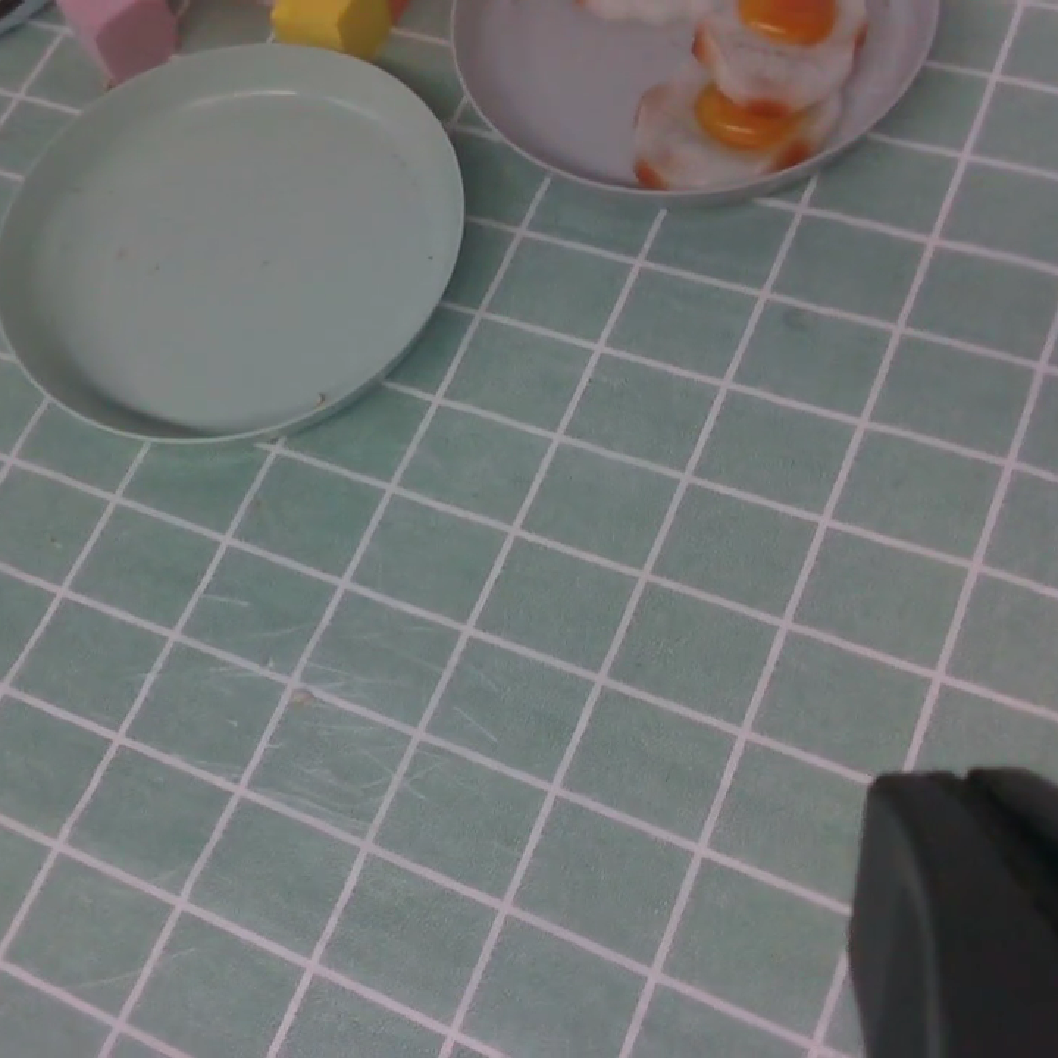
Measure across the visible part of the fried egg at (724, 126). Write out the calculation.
Physical size: about 7.5 cm
Edges: (634, 126), (833, 126)
Size in pixels = 833 - 634 = 199 px
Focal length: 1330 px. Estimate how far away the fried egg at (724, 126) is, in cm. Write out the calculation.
Distance from the camera = focal length * physical size / size in pixels = 1330 * 7.5 / 199 = 50.1 cm
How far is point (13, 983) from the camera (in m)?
0.43
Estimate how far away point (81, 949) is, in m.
0.43
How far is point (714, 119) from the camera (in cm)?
51.9
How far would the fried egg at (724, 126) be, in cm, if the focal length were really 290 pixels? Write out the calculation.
Distance from the camera = focal length * physical size / size in pixels = 290 * 7.5 / 199 = 10.9 cm
